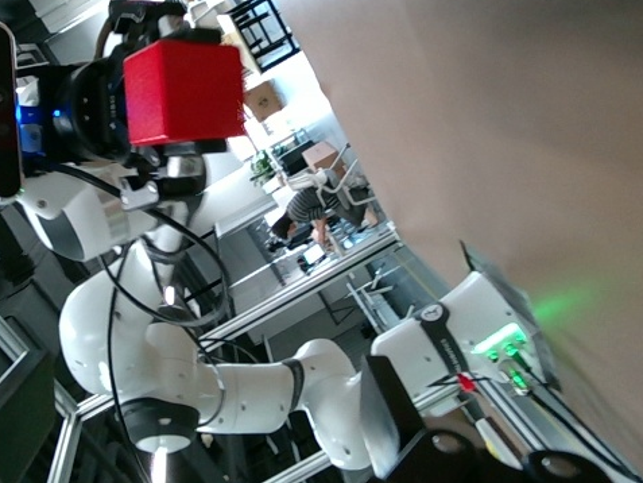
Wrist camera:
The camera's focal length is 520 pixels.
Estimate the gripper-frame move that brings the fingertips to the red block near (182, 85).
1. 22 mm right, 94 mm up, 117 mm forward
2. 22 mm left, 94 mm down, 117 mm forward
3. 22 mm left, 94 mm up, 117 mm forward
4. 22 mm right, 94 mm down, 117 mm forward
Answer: 3
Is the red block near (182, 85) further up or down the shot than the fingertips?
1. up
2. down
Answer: 1
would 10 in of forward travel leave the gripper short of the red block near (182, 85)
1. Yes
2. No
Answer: 2
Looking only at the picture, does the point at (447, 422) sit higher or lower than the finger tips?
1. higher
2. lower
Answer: 2
